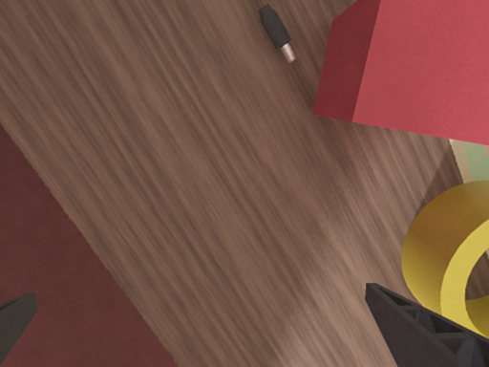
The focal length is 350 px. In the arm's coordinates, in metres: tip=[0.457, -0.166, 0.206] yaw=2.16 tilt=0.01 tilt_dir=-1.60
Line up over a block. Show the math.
Block: at (410, 68)
Going straight down, the gripper lands at: (222, 177)
Offset right in the picture ≈ 0.081 m
Offset up in the picture ≈ 0.060 m
Picture right, in the arm's axes = (cos(yaw), sin(yaw)) = (cos(2.16), sin(2.16)) = (-0.556, 0.831)
Picture up, in the arm's axes = (-sin(yaw), cos(yaw)) = (-0.831, -0.556)
Move = offset right × picture right + offset up × picture up = 0.081 × (-0.556, 0.831) + 0.060 × (-0.831, -0.556) = (-0.095, 0.034) m
New position = tip + move = (0.457, -0.166) + (-0.095, 0.034) = (0.362, -0.132) m
Length of the move = √((-0.095)² + 0.034²) = 0.101 m
Lined up before moving (within 0.02 m)? 0.101 ≥ 0.02, so no
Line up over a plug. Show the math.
Plug: at (276, 32)
Going straight down, the gripper lands at: (222, 177)
Offset right in the picture ≈ 0.034 m
Offset up in the picture ≈ 0.087 m
Picture right, in the arm's axes = (cos(yaw), sin(yaw)) = (cos(2.16), sin(2.16)) = (-0.556, 0.831)
Picture up, in the arm's axes = (-sin(yaw), cos(yaw)) = (-0.831, -0.556)
Move = offset right × picture right + offset up × picture up = 0.034 × (-0.556, 0.831) + 0.087 × (-0.831, -0.556) = (-0.091, -0.020) m
New position = tip + move = (0.457, -0.166) + (-0.091, -0.020) = (0.366, -0.186) m
Length of the move = √((-0.091)² + (-0.020)²) = 0.093 m
Lined up before moving (within 0.02 m)? 0.093 ≥ 0.02, so no
